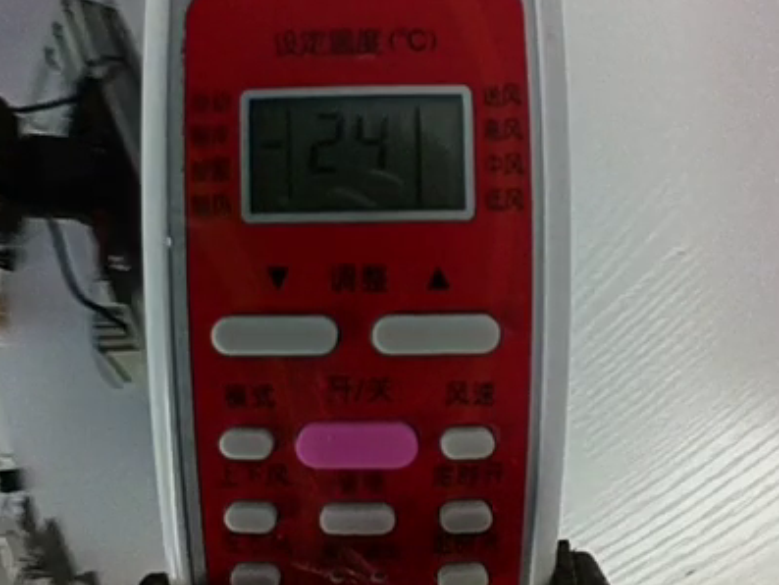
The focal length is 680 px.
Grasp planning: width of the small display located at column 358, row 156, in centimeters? 1.4 cm.
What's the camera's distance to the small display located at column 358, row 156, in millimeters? 77 mm.
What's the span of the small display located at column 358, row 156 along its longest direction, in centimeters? 2.5 cm.
